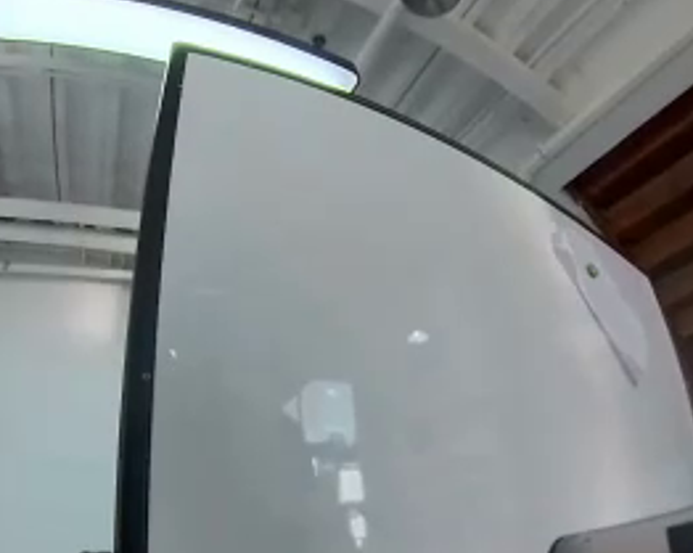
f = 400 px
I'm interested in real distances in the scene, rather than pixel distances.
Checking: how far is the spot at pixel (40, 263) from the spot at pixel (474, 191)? 2.056 m.
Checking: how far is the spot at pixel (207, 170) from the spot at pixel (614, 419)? 0.637 m.
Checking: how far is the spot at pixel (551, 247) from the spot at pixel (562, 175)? 1.565 m.
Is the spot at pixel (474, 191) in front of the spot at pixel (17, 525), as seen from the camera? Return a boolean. True
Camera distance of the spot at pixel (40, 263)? 1.743 m.
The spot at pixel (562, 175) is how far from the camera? 2.014 m.
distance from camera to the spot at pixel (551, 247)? 0.695 m.
